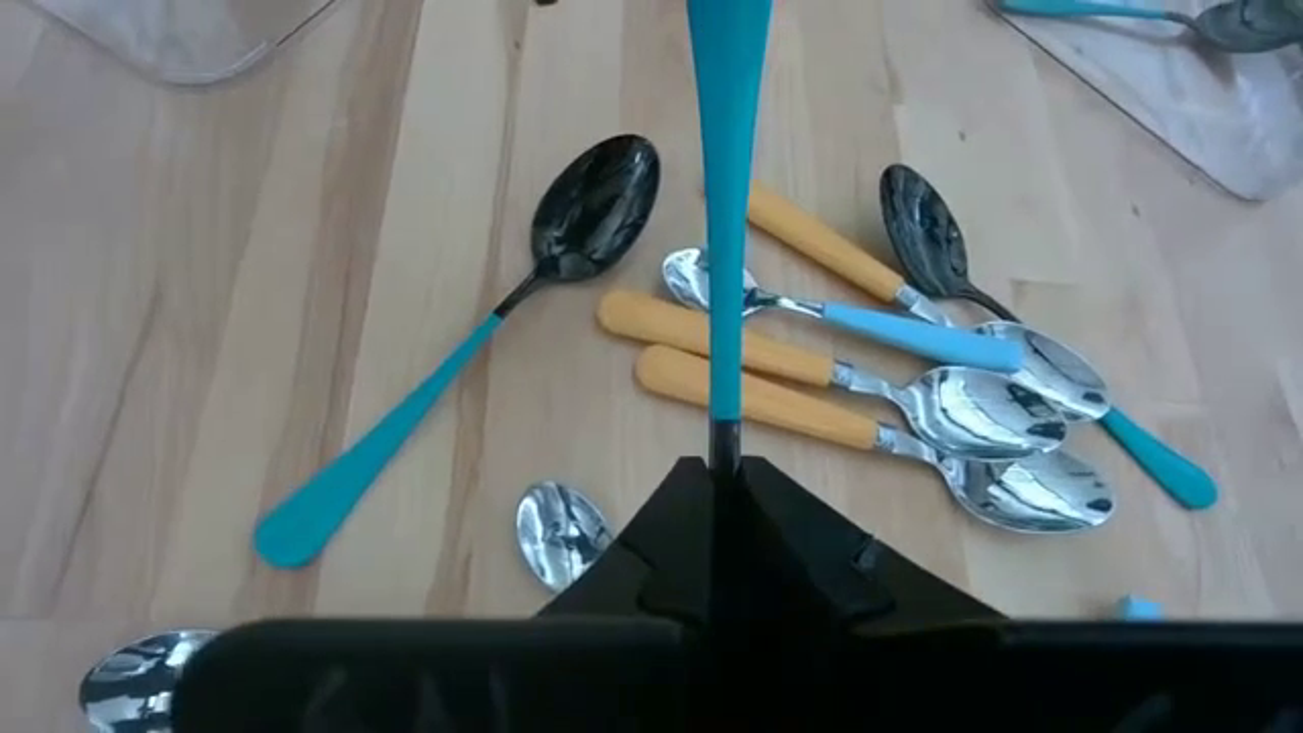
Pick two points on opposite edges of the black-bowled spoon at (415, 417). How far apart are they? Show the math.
True span ≈ 19.9 cm
Opposite edges: (286, 567), (651, 146)
Span in the image = √((651 - 286)² + (567 - 146)²) = 557 px
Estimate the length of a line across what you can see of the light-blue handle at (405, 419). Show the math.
True span ≈ 10.6 cm
Opposite edges: (265, 560), (491, 334)
Span in the image = √((491 - 265)² + (560 - 334)²) = 320 px
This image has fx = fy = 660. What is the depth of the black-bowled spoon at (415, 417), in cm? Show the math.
Distance = focal length · true span / span in the image = 660 · 19.9 / 557 = 23.6 cm
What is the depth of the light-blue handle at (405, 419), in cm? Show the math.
Distance = focal length · true span / span in the image = 660 · 10.6 / 320 = 21.9 cm
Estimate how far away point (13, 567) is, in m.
0.197
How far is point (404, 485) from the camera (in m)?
0.225
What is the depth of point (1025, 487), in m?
0.247
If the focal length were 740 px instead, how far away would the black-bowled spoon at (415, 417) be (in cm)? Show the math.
Distance = focal length · true span / span in the image = 740 · 19.9 / 557 = 26.4 cm
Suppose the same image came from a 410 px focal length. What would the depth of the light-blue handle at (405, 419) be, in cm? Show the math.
Distance = focal length · true span / span in the image = 410 · 10.6 / 320 = 13.6 cm
